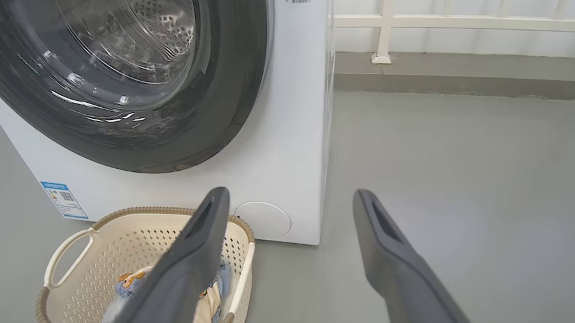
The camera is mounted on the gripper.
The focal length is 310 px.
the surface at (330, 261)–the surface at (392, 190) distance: 245 millimetres
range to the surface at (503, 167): 765 millimetres
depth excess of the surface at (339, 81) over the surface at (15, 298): 551 millimetres
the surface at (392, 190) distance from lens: 724 millimetres
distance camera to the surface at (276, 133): 440 millimetres
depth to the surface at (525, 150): 815 millimetres
